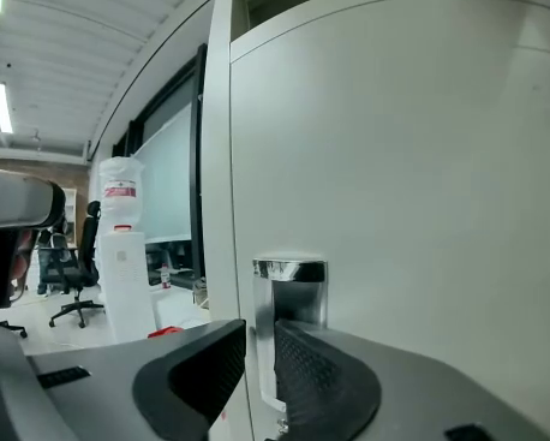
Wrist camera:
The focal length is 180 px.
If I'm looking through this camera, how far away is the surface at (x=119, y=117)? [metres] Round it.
1.95 m

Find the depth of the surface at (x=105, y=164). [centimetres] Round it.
85 cm

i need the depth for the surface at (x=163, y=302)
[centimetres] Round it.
99 cm

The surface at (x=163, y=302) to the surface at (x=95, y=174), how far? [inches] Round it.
119 in

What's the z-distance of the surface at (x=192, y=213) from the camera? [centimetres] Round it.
118 cm

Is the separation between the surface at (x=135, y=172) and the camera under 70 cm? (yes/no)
No

